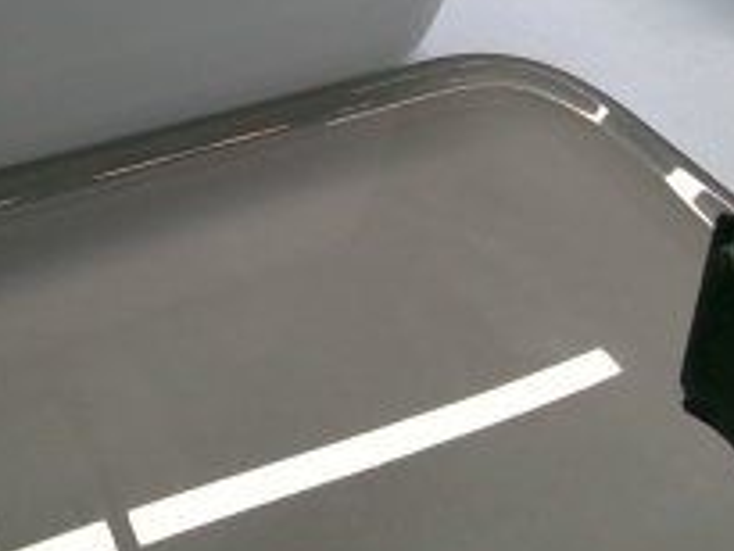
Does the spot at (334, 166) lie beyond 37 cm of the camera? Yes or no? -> no
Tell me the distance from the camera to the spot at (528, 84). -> It's about 21.7 cm away.
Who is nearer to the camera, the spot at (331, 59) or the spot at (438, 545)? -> The nearer one is the spot at (438, 545).
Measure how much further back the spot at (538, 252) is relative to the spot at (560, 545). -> 4.2 cm, approximately.
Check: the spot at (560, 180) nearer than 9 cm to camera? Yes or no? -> no
